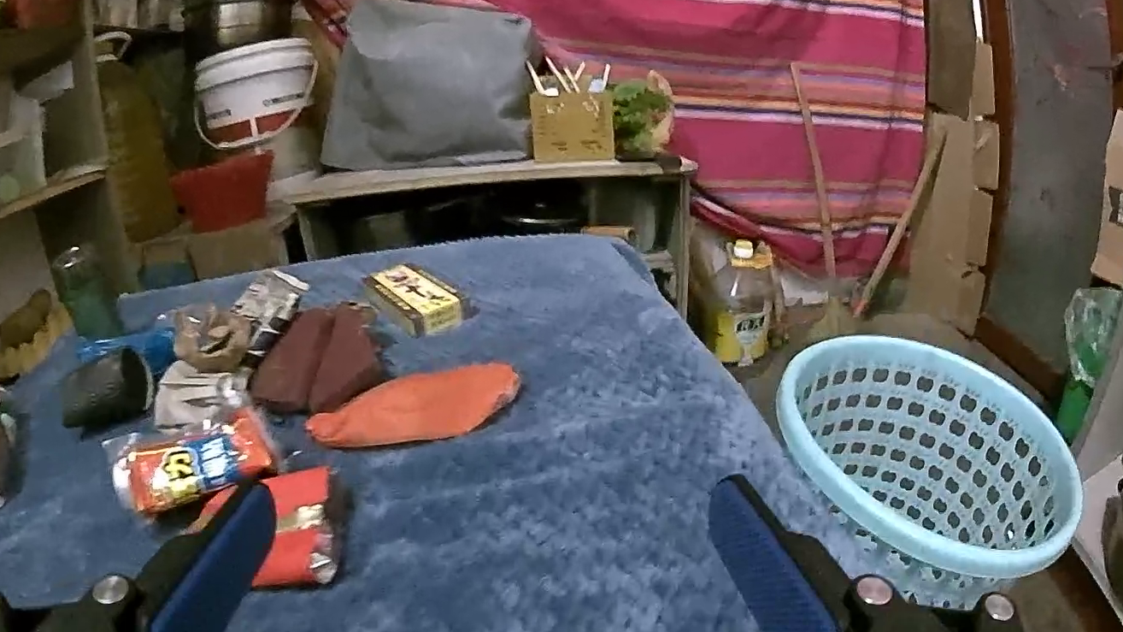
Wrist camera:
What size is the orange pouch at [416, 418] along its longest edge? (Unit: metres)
0.14 metres

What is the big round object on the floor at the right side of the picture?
It is a light blue basket with holes in its sides.

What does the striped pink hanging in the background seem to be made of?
It seems to be made of woven fabric.

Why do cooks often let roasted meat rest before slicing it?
To help it keep its juices

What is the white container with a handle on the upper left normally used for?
Carrying or storing liquids and other materials

